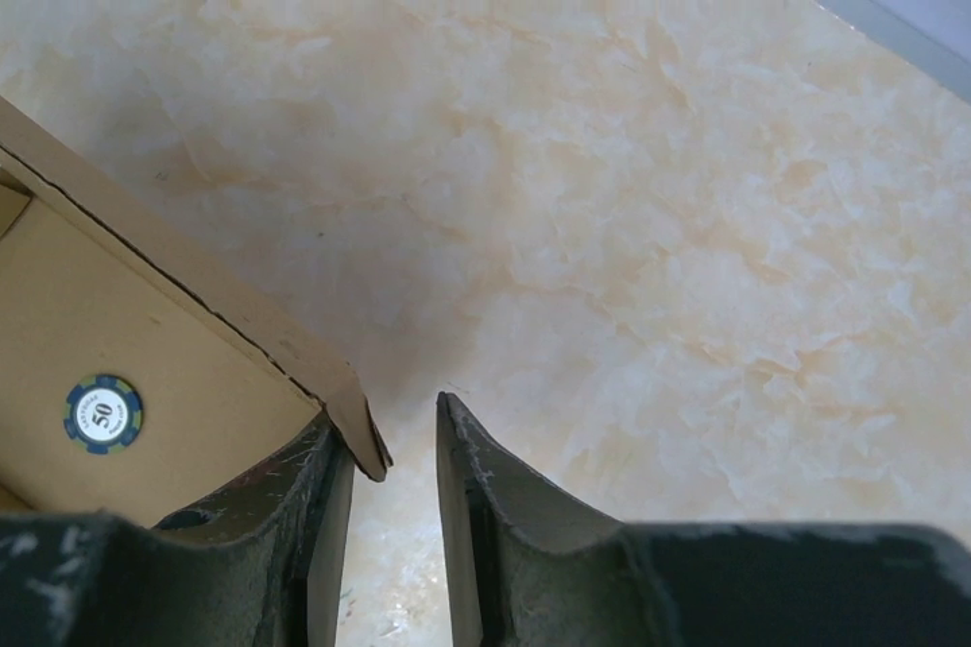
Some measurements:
- Mirror this picture across its vertical midline: is the box at column 54, row 290 now right or left of centre?
A) left B) right
- B
- Which direction, right or left, would you tug the box at column 54, row 290 to get it nearer the middle of the image?
A) left B) right
- B
